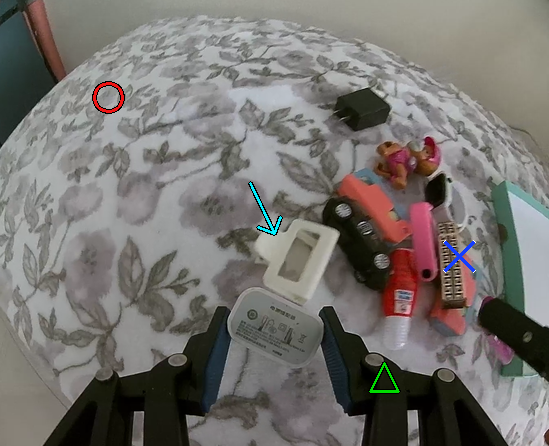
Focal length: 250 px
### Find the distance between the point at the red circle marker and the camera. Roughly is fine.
0.28 meters

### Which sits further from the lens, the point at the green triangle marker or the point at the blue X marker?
the point at the blue X marker

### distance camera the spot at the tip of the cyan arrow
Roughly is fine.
0.16 meters

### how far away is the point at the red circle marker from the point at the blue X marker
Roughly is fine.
0.47 meters

